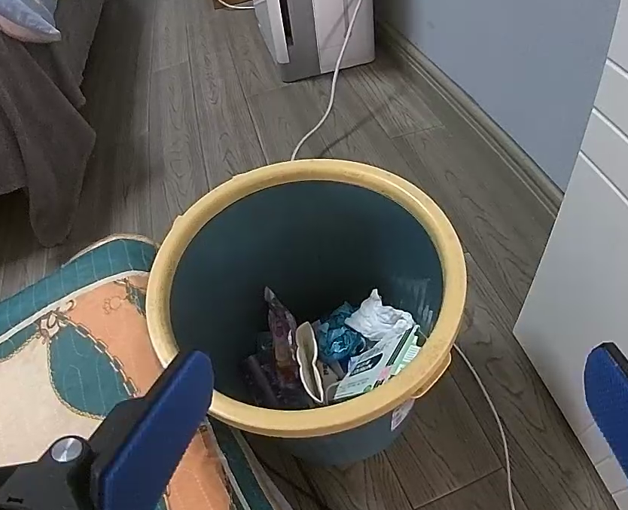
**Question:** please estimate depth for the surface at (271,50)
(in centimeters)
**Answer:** 106.2 cm

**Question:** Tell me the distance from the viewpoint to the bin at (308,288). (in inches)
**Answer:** 21.2 in

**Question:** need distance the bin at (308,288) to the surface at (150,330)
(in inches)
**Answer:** 9.0 in

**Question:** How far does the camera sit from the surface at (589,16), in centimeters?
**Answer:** 42.0 cm

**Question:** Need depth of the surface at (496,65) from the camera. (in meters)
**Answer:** 0.662 m

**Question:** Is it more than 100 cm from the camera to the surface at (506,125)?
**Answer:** no

